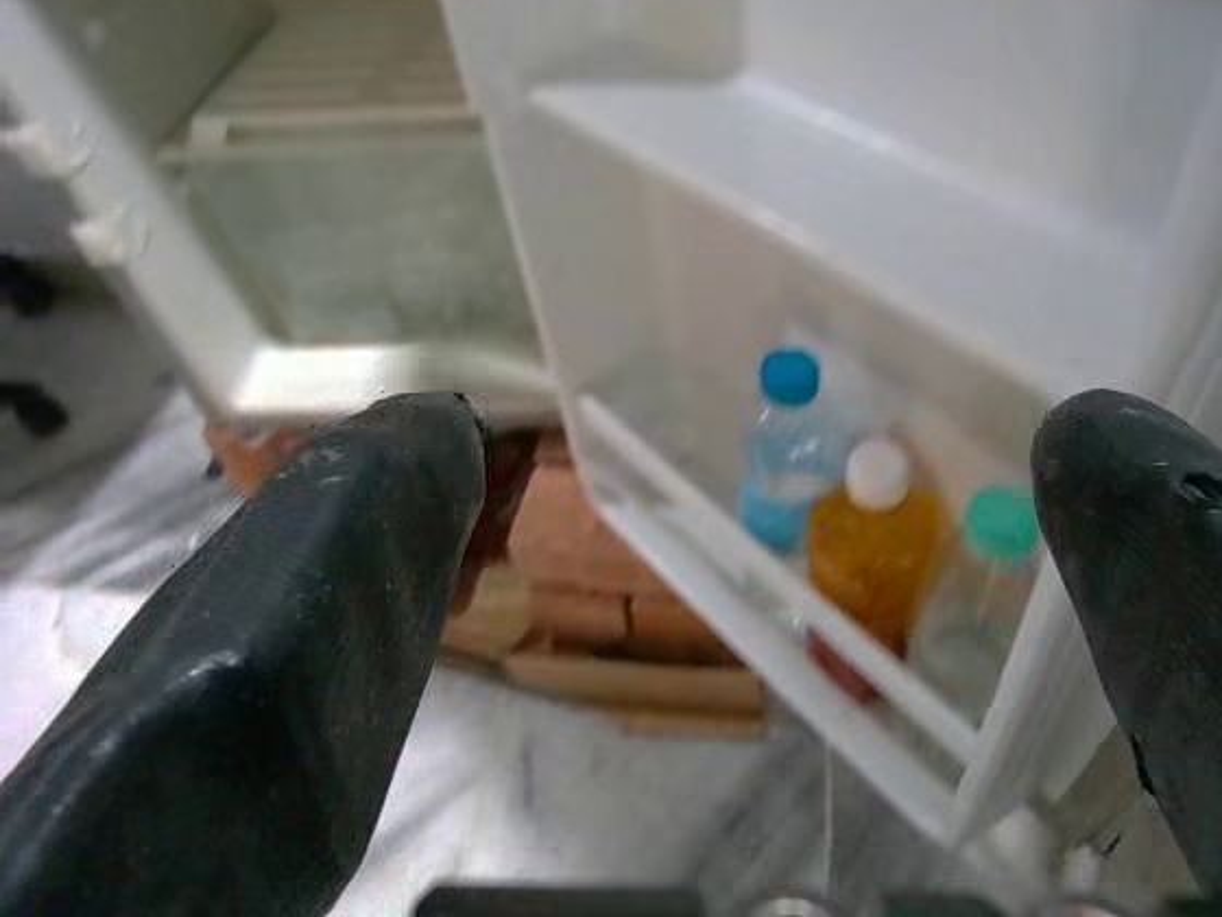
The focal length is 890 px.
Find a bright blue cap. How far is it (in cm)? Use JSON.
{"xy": [788, 370], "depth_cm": 44.5}
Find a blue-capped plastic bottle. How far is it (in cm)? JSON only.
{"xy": [797, 442], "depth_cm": 46.6}
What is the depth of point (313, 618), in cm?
6.2
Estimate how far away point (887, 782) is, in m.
0.510
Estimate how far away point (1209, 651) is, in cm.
7.0
